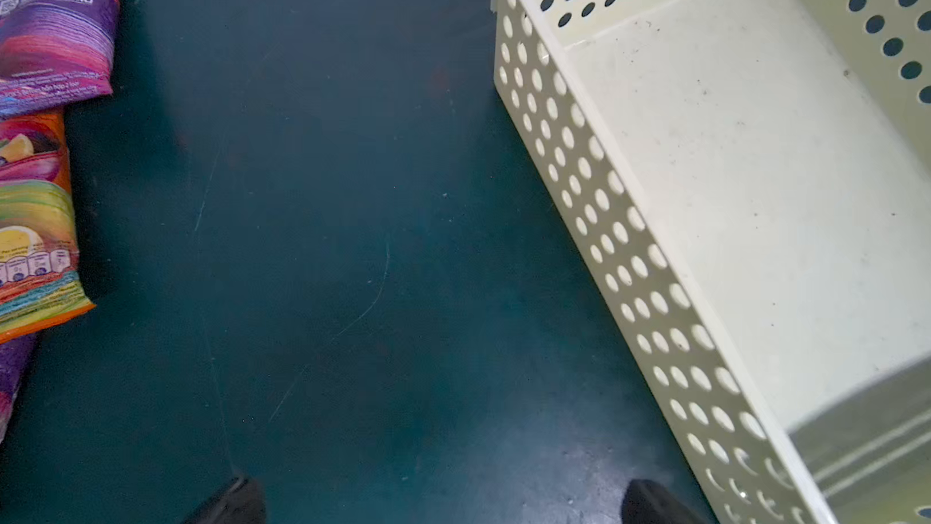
Is the basket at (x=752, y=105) to the gripper's left or to its right? -> right
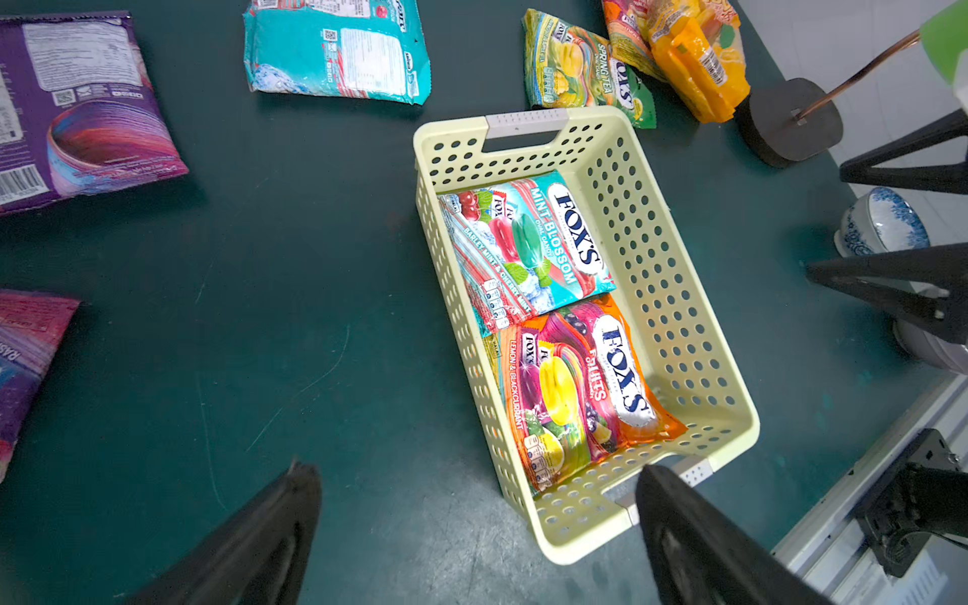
Is the basket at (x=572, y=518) to the gripper's left or to its right? -> right
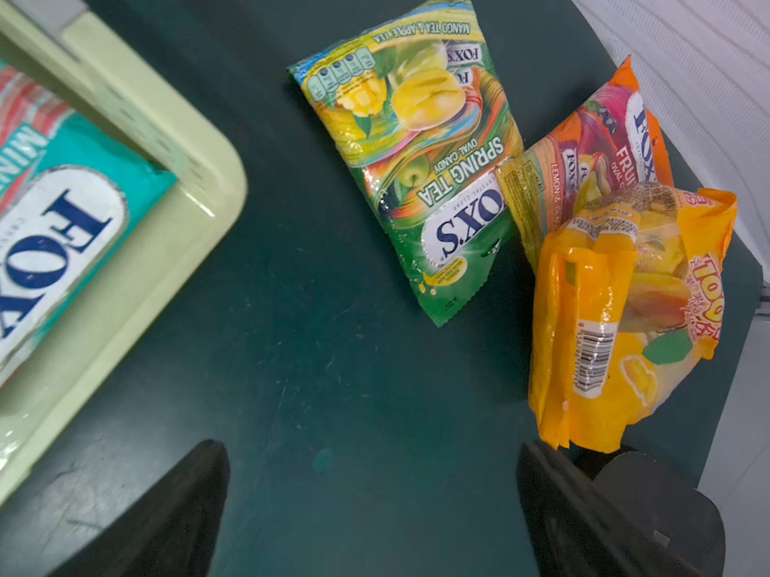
Is the yellow bag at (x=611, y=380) to the gripper's left or to its right? -> right
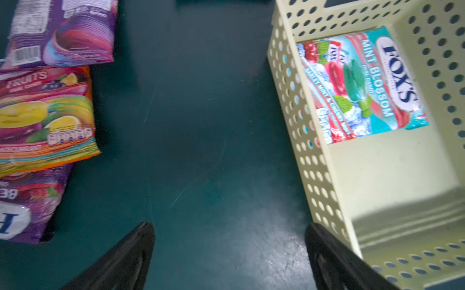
Is the basket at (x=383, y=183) to the gripper's left or to its right? -> right
